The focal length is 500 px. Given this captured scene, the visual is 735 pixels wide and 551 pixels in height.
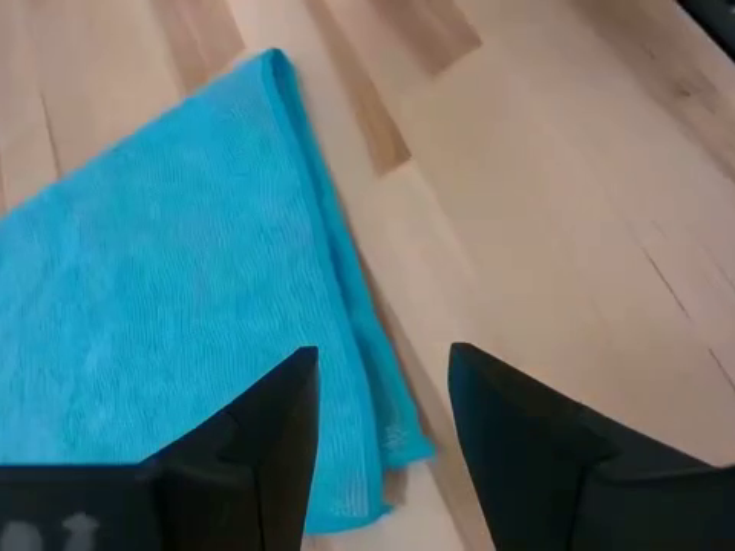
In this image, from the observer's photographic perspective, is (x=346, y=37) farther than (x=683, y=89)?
Yes

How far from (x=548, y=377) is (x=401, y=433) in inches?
2.03

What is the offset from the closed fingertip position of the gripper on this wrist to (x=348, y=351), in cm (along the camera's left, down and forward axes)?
(1.0, 0.7, 7.0)

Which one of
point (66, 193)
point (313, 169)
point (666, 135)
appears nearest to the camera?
point (666, 135)

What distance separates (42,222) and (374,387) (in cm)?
21.8

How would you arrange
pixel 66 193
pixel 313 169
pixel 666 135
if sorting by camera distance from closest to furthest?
pixel 666 135 < pixel 313 169 < pixel 66 193

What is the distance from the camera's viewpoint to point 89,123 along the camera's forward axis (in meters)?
0.273

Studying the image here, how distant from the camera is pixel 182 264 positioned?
0.222 m

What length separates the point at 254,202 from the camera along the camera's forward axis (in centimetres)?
21.4

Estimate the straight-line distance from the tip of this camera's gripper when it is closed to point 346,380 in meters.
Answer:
0.071

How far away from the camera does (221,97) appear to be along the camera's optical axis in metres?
0.236

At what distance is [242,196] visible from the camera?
21.8 cm

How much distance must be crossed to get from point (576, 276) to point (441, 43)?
4.30 inches

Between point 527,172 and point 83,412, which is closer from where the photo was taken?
point 527,172

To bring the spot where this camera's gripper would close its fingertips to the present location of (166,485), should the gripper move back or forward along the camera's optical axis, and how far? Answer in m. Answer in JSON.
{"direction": "back", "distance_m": 0.076}

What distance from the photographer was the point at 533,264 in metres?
0.172

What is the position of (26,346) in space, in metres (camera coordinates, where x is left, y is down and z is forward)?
(0.181, 0.038, 0.249)

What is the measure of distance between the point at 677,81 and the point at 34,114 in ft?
1.105

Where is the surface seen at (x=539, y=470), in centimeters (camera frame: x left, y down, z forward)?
(-2.3, 2.7, 6.9)

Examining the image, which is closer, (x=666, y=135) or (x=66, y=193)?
(x=666, y=135)

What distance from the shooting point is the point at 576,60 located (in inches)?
7.27

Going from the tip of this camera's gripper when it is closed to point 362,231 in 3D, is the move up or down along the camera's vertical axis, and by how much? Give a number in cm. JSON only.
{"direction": "up", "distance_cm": 3.7}

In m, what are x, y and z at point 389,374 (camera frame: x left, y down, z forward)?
(-0.008, 0.035, 0.177)

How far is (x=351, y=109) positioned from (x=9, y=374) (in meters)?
0.225

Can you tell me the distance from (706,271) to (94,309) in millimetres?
252

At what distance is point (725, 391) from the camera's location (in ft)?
0.478

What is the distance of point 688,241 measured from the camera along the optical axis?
0.158 m
